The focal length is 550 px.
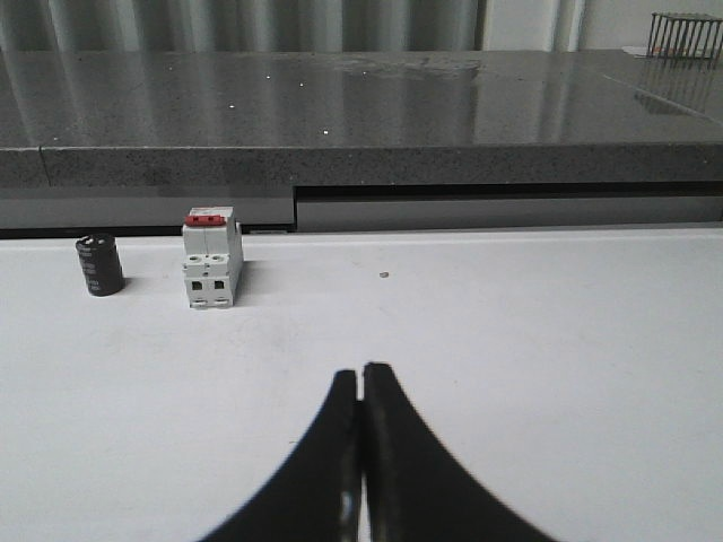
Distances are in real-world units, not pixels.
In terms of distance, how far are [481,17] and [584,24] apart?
0.209 m

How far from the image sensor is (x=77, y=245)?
461 millimetres

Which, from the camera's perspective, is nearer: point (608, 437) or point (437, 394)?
point (608, 437)

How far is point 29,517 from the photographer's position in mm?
290

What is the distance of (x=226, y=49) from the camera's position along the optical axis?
111.3 centimetres

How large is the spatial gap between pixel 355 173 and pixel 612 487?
0.346 m

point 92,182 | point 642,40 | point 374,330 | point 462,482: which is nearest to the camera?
point 462,482

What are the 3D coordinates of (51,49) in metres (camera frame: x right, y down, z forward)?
(-0.595, -0.406, 1.090)

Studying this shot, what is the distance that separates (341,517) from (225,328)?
15.23 inches

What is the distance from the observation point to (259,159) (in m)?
0.533

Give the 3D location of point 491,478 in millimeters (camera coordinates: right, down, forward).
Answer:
(75, 123, 313)

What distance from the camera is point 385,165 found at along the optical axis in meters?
0.541

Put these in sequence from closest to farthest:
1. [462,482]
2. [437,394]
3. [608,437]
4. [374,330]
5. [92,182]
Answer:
[462,482], [608,437], [437,394], [374,330], [92,182]

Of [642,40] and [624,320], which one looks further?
[642,40]

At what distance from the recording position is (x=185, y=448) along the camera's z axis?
332mm

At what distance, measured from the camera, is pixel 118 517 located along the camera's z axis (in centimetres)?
29.1

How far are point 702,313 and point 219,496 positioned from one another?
396 mm

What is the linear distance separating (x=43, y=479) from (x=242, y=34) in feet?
3.199

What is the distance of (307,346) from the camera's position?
41.7 centimetres

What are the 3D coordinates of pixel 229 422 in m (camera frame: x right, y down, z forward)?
(-0.080, 0.103, 0.349)

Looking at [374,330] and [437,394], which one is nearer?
[437,394]

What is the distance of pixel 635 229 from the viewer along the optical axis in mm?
592

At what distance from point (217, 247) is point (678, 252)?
43.8 centimetres
